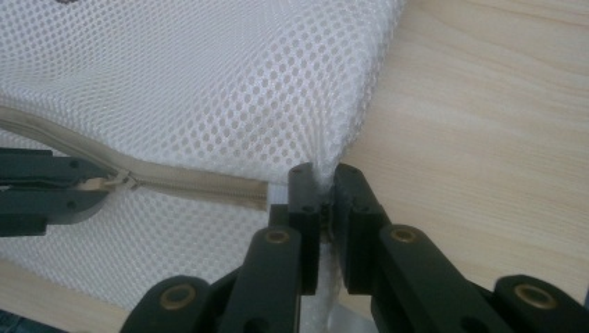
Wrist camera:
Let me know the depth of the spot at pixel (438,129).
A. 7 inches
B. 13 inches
A
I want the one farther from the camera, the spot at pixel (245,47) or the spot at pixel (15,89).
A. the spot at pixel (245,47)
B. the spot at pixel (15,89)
B
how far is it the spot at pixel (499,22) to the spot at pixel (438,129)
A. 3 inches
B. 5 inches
A
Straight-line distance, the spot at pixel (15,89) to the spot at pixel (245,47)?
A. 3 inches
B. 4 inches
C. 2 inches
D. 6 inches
D
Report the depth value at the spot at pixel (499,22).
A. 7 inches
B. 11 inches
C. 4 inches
A
